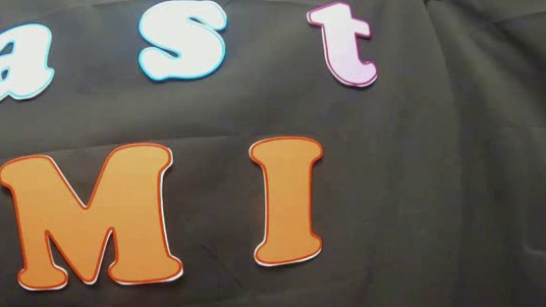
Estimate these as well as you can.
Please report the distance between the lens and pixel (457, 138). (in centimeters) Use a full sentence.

Pixel (457, 138) is at a depth of 105.7 centimeters.

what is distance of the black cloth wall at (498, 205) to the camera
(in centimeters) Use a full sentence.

The black cloth wall at (498, 205) sits 89.7 centimeters from the camera.

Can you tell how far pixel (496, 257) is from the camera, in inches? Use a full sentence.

In this image, the depth of pixel (496, 257) is roughly 33.5 inches.

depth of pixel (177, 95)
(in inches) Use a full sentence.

The distance between the lens and pixel (177, 95) is 29.2 inches.

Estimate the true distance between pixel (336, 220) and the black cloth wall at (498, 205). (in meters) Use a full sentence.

The black cloth wall at (498, 205) lies at a distance from pixel (336, 220) of about 0.583 meters.

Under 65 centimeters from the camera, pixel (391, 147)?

No

